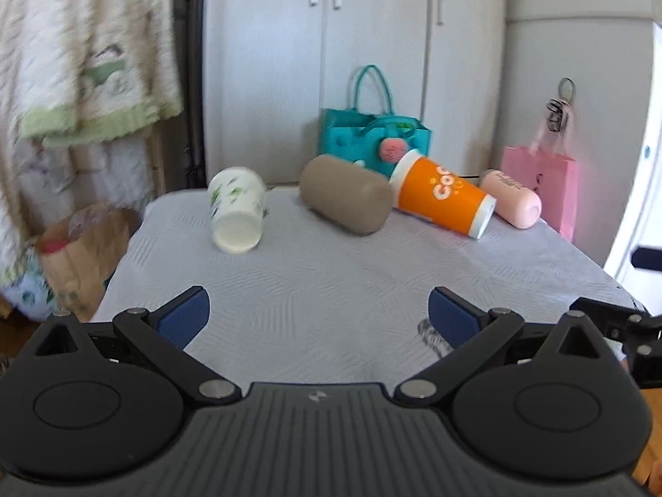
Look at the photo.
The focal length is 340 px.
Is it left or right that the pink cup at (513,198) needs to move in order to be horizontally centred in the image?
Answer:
Left
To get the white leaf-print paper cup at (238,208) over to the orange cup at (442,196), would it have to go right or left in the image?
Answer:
Right
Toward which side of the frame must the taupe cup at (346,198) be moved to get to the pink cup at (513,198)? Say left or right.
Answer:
Right
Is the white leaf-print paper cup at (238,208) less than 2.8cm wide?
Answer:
No
